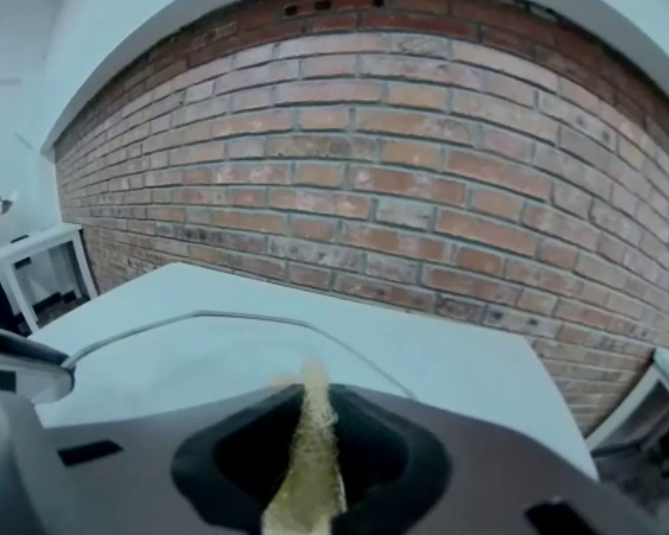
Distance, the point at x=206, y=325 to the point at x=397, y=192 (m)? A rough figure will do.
0.41 m.
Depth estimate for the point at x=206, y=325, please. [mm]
272 mm.
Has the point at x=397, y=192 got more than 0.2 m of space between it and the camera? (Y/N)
Y.
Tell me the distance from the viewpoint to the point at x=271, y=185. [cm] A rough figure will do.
46 cm.
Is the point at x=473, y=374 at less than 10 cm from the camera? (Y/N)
N.
